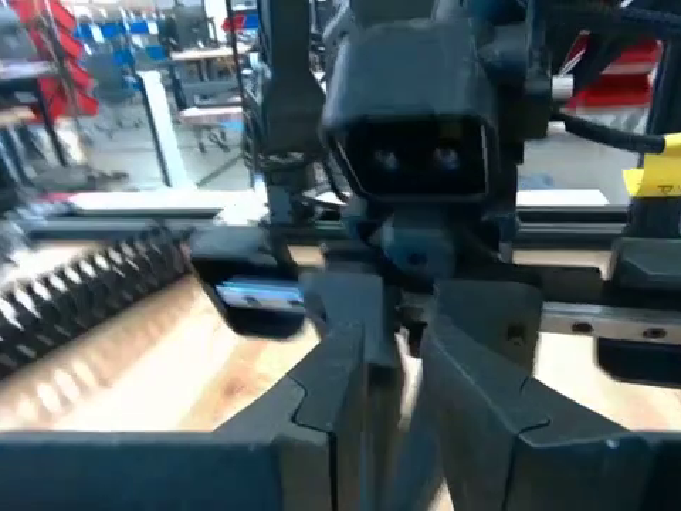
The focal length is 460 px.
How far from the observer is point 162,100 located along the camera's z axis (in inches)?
135.75

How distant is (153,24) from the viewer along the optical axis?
3996 millimetres

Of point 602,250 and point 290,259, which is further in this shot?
point 602,250

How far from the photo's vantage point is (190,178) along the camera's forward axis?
3775mm

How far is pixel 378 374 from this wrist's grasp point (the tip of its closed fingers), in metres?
0.030

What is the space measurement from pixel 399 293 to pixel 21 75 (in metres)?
4.484

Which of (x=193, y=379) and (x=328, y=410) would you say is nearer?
(x=328, y=410)

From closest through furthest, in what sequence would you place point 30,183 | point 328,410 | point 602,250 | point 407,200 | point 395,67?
point 328,410, point 395,67, point 407,200, point 602,250, point 30,183

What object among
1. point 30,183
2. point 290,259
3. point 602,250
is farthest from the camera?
point 30,183

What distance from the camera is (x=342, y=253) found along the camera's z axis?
0.537 ft

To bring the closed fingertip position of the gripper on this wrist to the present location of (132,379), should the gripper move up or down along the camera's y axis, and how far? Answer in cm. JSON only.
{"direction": "down", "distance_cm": 6.7}

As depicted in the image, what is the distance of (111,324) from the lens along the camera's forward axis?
39.2 cm

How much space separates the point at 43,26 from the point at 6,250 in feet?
13.715

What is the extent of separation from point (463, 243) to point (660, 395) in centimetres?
21.5

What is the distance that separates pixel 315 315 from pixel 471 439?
0.090m

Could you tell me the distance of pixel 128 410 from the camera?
296mm

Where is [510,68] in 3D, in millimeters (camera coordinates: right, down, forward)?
(47, -52, 127)

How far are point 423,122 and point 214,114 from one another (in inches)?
80.90

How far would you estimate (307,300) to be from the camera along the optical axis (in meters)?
0.155

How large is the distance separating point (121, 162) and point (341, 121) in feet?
14.286

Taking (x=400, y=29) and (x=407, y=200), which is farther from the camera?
(x=407, y=200)

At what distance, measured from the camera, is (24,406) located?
1.009 feet

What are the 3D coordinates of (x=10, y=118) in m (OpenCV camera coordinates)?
(-2.451, -1.018, 3.458)

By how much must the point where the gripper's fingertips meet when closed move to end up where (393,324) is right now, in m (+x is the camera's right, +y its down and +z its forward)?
(0.005, 0.003, 0.043)

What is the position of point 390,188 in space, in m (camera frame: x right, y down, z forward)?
(0.017, -0.022, 0.150)

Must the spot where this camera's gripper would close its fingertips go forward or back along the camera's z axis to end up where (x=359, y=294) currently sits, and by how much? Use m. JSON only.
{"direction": "forward", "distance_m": 0.037}

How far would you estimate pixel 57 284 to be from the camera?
39.0 centimetres
